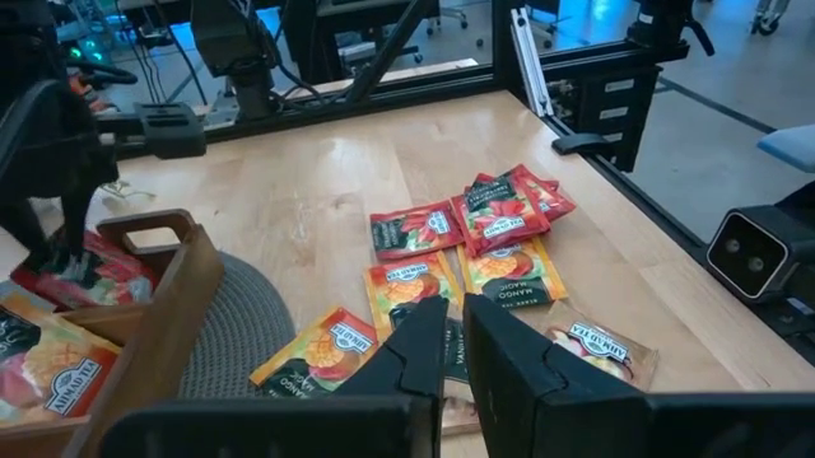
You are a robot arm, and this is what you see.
(1) What's the fingertip-to-target distance if the target is the red sachet @ 414,230? Round it. Write numbers in words.
Solution: twenty-four centimetres
